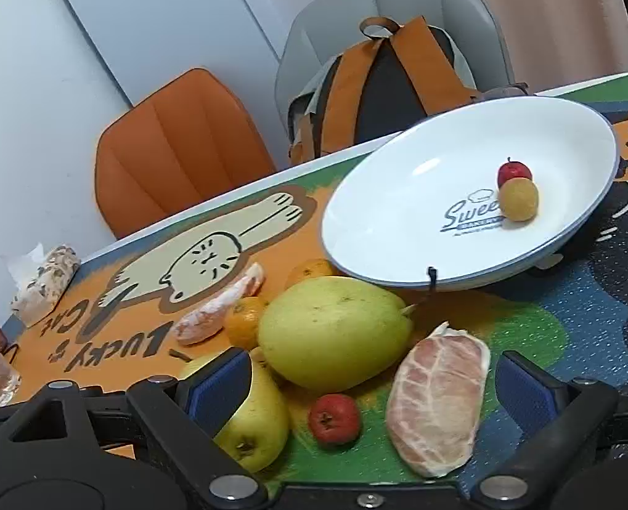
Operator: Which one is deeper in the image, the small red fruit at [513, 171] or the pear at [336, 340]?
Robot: The small red fruit.
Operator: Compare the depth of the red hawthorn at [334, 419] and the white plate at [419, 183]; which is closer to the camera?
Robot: The red hawthorn.
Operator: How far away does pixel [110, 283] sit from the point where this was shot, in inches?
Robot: 23.6 inches.
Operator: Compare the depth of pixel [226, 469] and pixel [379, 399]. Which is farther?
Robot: Pixel [379, 399].
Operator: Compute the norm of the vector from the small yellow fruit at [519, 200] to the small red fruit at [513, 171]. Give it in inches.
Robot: 1.2 inches.
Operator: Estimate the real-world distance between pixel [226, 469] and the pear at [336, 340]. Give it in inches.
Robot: 6.1 inches.
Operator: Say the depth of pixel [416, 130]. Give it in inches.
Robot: 14.3 inches.
